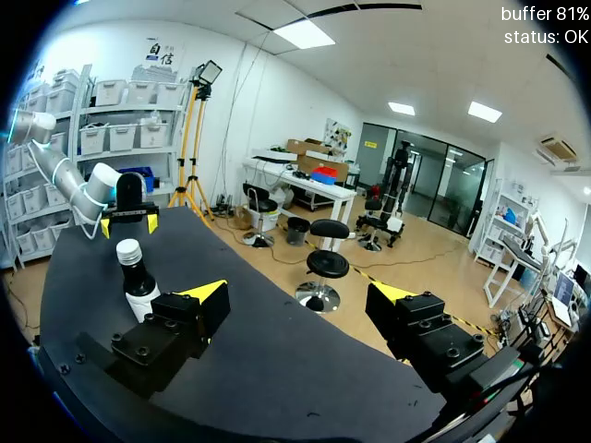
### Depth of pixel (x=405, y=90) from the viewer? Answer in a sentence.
In this image, the depth of pixel (x=405, y=90) is roughly 6.9ft.

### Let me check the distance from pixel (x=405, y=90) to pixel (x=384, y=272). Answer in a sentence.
The 3D distance between pixel (x=405, y=90) and pixel (x=384, y=272) comes to 8.7ft.

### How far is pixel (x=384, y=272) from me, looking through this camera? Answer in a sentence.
From the lens, pixel (x=384, y=272) is about 6.0ft away.

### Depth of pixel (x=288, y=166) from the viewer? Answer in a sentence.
Pixel (x=288, y=166) lies at roughly 7.1ft from the camera.

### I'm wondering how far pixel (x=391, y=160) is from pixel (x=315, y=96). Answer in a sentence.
The Euclidean distance from pixel (x=315, y=96) to pixel (x=391, y=160) measures 5.6ft.

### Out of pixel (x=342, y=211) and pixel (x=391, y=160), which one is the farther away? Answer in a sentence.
Of pixel (x=342, y=211) and pixel (x=391, y=160), the one farther from the camera is pixel (x=342, y=211).

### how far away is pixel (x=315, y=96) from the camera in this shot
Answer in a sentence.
The camera depth at pixel (x=315, y=96) is 9.3ft.

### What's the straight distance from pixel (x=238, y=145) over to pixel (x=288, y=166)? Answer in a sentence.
Pixel (x=238, y=145) and pixel (x=288, y=166) sit about 2.6ft from each other.

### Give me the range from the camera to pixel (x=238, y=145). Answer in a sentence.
The range from the camera to pixel (x=238, y=145) is 7.6ft.

